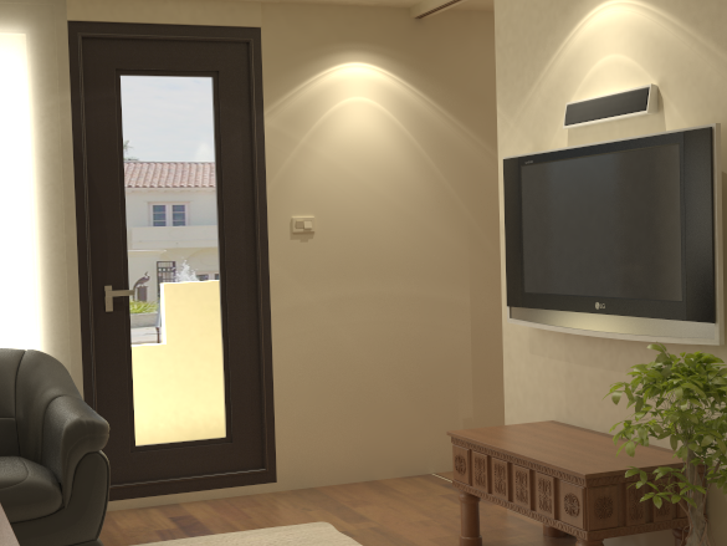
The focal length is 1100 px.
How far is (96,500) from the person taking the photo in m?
4.44

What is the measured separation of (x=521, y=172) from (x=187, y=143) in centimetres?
180

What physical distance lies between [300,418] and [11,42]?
2429 millimetres

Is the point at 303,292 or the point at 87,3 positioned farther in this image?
the point at 303,292

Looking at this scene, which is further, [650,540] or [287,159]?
[287,159]

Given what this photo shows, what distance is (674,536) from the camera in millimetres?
4288

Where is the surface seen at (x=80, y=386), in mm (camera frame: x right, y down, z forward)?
(-1416, 565, 5423)

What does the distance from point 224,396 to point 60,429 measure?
4.66 ft

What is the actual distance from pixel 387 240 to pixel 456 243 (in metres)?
0.43

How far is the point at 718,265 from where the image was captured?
12.7 ft

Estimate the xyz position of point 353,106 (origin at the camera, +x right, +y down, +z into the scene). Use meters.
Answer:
(-0.06, -0.91, 6.02)

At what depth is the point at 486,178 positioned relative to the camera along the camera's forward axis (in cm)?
637

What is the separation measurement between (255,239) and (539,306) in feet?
5.51

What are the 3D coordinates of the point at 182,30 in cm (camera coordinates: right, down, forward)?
(-93, -124, 563)

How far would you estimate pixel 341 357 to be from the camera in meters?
6.02

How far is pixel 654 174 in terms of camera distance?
4.14m

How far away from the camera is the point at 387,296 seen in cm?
612

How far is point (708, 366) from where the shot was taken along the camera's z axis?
372cm

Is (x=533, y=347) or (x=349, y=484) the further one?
(x=349, y=484)

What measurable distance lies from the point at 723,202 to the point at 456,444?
1517 millimetres

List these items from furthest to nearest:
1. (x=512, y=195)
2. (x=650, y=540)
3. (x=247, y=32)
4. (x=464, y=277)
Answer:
(x=464, y=277), (x=247, y=32), (x=512, y=195), (x=650, y=540)

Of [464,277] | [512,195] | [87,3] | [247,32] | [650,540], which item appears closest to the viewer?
[650,540]

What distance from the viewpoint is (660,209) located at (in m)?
4.11
